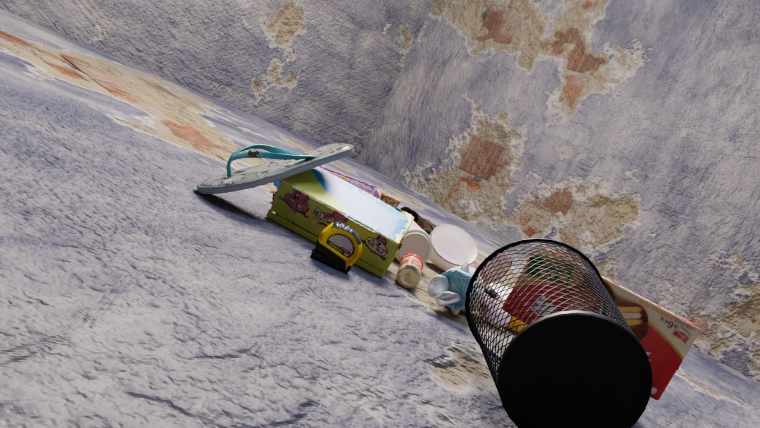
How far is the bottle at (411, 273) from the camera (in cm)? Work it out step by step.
Edges: (415, 254), (404, 288)
Physical size ≈ 6.1 cm
Size in pixels = √((415 - 404)² + (288 - 254)²) = 36 px
Focal length ≈ 540 px
Distance from the camera = focal length × physical size / size in pixels = 540 × 6.1 / 36 = 91.5 cm
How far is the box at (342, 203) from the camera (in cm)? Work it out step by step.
Edges: (278, 183), (399, 249)
Physical size ≈ 23.3 cm
Size in pixels = √((399 - 278)² + (249 - 183)²) = 138 px
Distance from the camera = focal length × physical size / size in pixels = 540 × 23.3 / 138 = 91.2 cm
